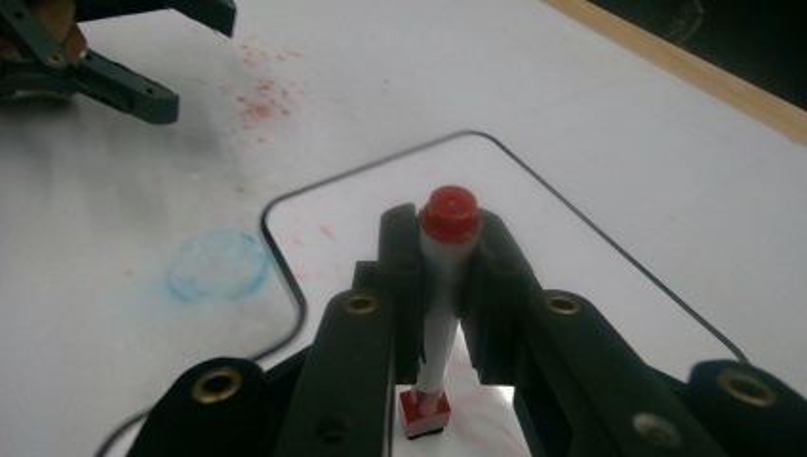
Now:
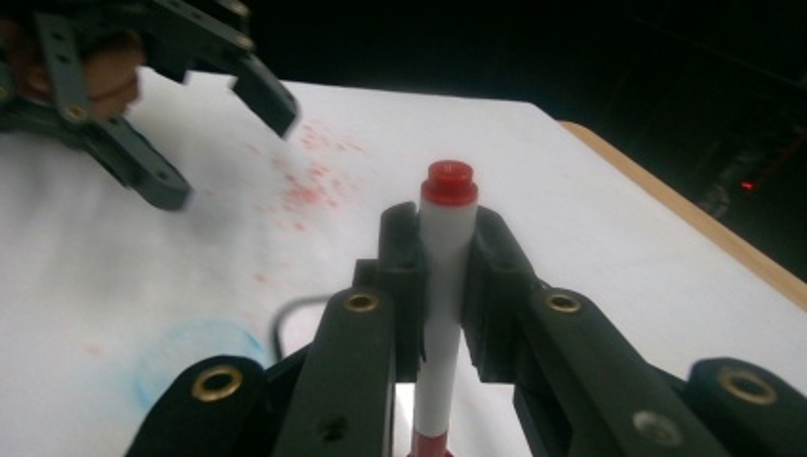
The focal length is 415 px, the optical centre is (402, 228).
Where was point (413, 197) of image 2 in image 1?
[359, 87]
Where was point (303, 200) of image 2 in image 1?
[258, 116]
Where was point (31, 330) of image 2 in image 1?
[75, 269]
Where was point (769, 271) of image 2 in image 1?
[706, 75]
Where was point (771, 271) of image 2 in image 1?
[708, 75]
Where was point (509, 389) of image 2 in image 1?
hidden
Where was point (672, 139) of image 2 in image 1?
out of view
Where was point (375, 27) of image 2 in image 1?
out of view
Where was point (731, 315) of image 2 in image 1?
[659, 123]
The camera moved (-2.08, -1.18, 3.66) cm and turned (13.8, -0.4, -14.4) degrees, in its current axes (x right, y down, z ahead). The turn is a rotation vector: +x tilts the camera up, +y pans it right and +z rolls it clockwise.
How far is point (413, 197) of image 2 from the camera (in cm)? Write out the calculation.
Match in image 1: (359, 87)
Lens distortion: small
Without the rotation = (359, 87) rotated by (-13.8, 0.4, 14.4) degrees = (386, 186)
Disparity in x = 386 - 413 = -27 px
Pixels from centre = 386 - 402 = -16 px
Depth = (focal length * move right - pixels from centre * move ahead) / disparity = (415 * (-2.08) - (-16) * 3.66) / (-27) = (-863.2 - (-58.56)) / (-27) = -804.64 / (-27) = 29.8 cm
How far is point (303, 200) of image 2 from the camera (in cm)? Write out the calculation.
Match in image 1: (258, 116)
Lens distortion: small
Without the rotation = (258, 116) rotated by (-13.8, 0.4, 14.4) degrees = (286, 188)
Disparity in x = 286 - 303 = -17 px
Pixels from centre = 286 - 402 = -116 px
Depth = (focal length * move right - pixels from centre * move ahead) / disparity = (415 * (-2.08) - (-116) * 3.66) / (-17) = (-863.2 - (-424.56)) / (-17) = -438.64 / (-17) = 25.8 cm
